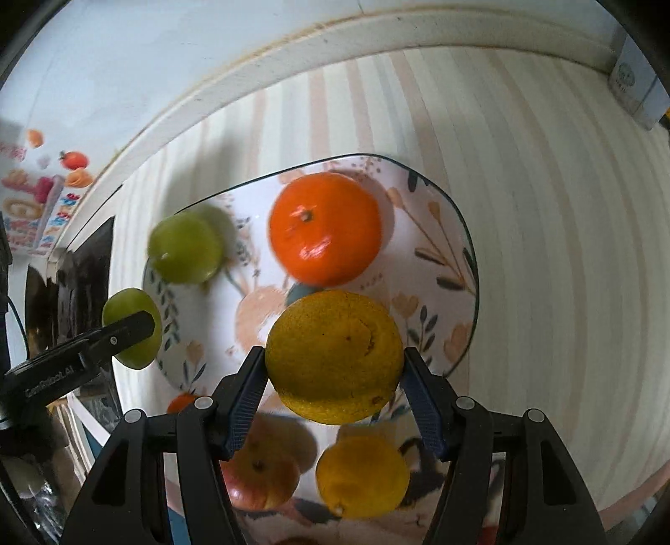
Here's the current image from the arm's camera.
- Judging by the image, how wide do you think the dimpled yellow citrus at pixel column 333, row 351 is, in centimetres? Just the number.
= 6
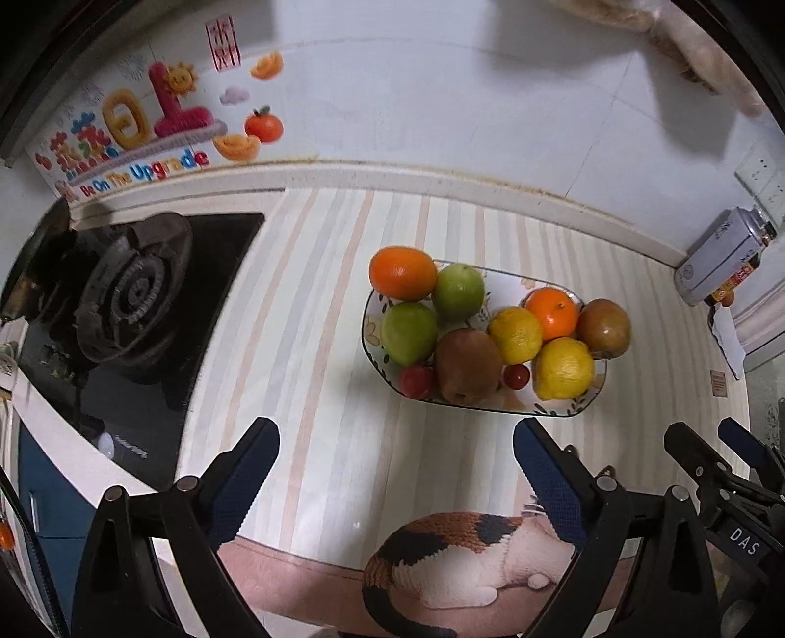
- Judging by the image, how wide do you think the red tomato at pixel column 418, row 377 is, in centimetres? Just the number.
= 3
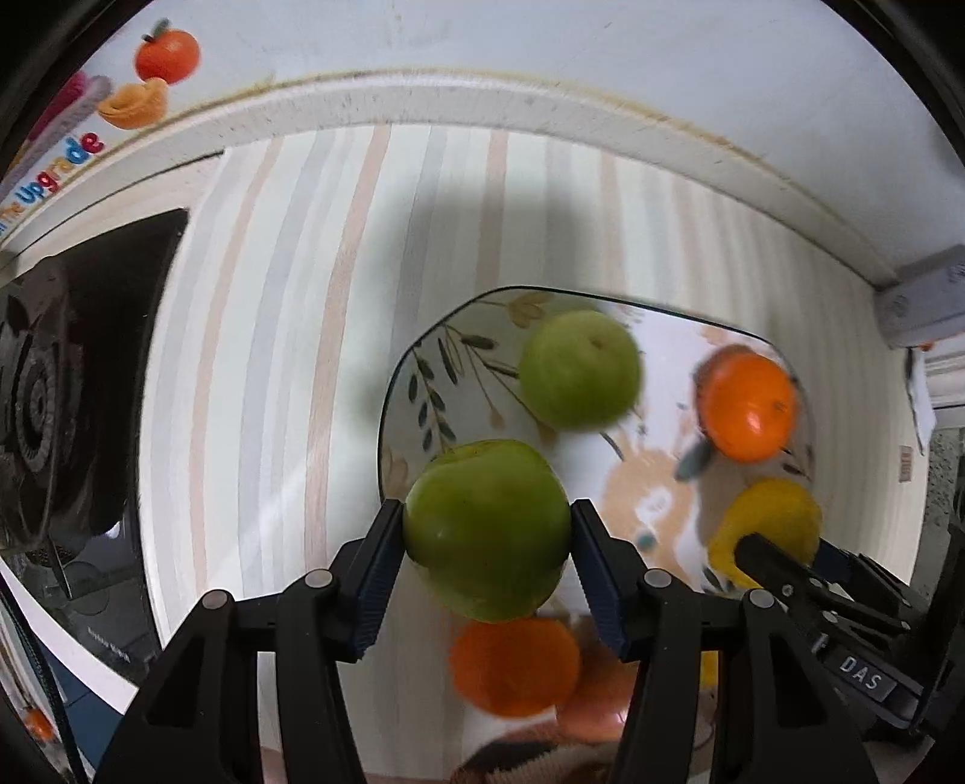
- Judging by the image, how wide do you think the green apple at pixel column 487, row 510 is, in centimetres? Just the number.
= 5
